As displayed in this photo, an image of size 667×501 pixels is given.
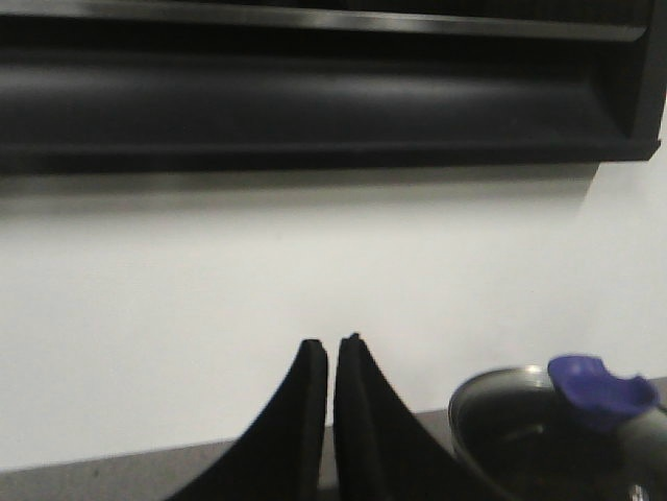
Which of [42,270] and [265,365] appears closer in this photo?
[42,270]

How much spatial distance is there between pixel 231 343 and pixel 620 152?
43.0cm

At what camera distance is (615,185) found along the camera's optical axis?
1.969ft

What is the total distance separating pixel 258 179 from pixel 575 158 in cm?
30.6

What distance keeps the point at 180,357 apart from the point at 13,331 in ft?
0.481

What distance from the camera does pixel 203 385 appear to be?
0.523 meters

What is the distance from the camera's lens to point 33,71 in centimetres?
40.0

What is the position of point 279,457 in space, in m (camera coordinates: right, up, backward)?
(-0.007, -0.027, -0.062)

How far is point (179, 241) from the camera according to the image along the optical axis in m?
0.480

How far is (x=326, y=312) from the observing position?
53.9 centimetres

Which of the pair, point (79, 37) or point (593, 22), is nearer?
point (79, 37)

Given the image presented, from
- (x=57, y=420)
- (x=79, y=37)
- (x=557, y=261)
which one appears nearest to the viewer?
(x=79, y=37)

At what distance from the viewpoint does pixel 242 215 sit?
0.490 meters

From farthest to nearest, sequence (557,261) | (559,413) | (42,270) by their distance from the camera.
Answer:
(557,261) > (42,270) > (559,413)

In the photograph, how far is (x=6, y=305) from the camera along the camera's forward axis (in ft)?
1.487

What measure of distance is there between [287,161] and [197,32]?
0.413 feet

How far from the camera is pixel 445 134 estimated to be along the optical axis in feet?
1.539

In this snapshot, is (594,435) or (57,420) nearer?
(594,435)

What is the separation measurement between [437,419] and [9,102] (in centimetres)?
51.7

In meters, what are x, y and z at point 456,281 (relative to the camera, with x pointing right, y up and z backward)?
(0.137, -0.057, -0.572)

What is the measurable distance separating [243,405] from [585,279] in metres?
0.422

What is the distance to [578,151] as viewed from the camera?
497 mm

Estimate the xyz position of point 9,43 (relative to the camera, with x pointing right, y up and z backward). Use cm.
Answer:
(-24.5, 14.1, -39.2)
